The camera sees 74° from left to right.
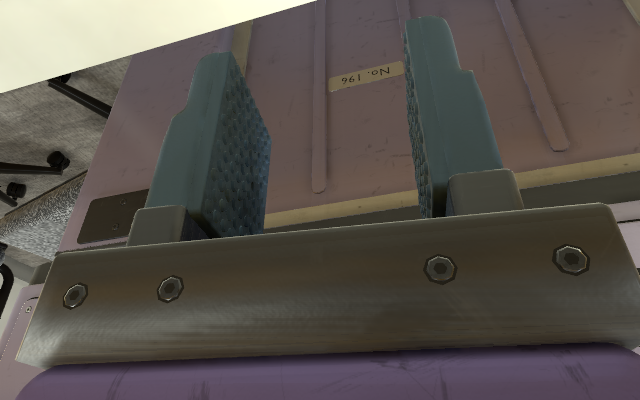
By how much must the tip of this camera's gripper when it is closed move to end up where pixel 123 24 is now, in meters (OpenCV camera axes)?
(-0.112, -0.064, 0.110)

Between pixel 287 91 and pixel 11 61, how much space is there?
217 millimetres

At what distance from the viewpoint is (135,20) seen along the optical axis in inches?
9.23

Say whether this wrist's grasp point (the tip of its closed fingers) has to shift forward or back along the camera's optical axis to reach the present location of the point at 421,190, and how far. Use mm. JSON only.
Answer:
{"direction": "back", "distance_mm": 26}

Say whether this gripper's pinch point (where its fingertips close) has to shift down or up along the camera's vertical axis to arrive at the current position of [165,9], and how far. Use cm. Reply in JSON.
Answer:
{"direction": "up", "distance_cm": 6.9}

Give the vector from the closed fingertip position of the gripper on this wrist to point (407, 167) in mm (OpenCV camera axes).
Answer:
(63, 9, 191)

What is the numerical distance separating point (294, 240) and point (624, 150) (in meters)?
0.288

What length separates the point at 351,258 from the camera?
67 millimetres

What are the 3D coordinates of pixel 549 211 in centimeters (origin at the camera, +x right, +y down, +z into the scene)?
(3.5, 0.2, 6.4)

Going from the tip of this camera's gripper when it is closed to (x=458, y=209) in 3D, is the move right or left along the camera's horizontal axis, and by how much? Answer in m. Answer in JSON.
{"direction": "right", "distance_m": 0.022}

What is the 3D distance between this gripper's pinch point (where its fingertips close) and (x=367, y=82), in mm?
266

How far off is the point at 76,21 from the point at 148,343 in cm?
23.5

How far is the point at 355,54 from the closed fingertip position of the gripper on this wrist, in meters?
0.300

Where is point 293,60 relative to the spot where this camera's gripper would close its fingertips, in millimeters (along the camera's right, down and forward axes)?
(-29, -108, 303)

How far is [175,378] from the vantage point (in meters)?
0.062

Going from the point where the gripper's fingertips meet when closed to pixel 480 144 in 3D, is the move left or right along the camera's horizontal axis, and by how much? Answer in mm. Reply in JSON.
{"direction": "right", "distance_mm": 28}

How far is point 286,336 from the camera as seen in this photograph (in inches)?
2.44

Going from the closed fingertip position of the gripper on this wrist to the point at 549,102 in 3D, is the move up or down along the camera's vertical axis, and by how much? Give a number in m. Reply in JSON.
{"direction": "up", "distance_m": 0.037}

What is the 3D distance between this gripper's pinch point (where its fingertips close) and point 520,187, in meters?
0.201

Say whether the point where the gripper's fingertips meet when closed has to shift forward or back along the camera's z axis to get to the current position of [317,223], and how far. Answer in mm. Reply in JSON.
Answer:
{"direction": "forward", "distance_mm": 165}
